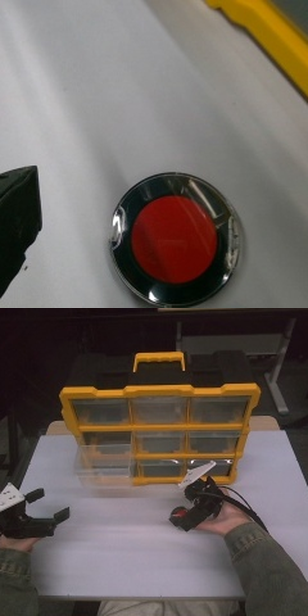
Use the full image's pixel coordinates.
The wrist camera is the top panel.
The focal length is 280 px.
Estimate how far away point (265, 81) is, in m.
0.174
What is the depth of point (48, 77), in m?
0.182
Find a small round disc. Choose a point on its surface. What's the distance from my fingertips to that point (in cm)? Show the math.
Where the fingertips would meet: pixel (170, 170), depth ~ 11.2 cm
Small round disc: pixel (175, 236), depth ~ 13.4 cm
Forward = object depth - fingertip depth = 13.4 - 11.2 = 2.2 cm
Right of the fingertips ~ 0.4 cm
Down from the fingertips ~ 3.3 cm
Total distance = sqrt(forward**2 + right**2 + down**2) = sqrt(2.2**2 + 0.4**2 + 3.3**2) = 4.0 cm
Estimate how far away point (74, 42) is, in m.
0.192
